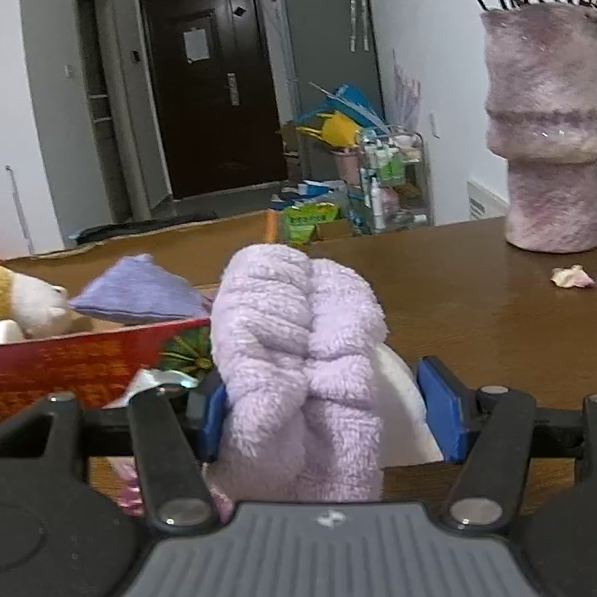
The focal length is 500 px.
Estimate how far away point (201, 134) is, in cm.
465.5
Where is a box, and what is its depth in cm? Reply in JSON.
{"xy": [19, 369], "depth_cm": 27.2}
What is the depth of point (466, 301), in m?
0.397
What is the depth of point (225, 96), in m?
4.551
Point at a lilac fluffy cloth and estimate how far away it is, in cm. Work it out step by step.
Position in the image: (299, 355)
Edge pixels: (218, 371), (378, 374)
Apparent size = √((378 - 218)² + (374 - 371)²) = 160 px
Physical size ≈ 4.0 cm
Depth = focal length × physical size / apparent size = 500 × 4.0 / 160 = 12.5 cm
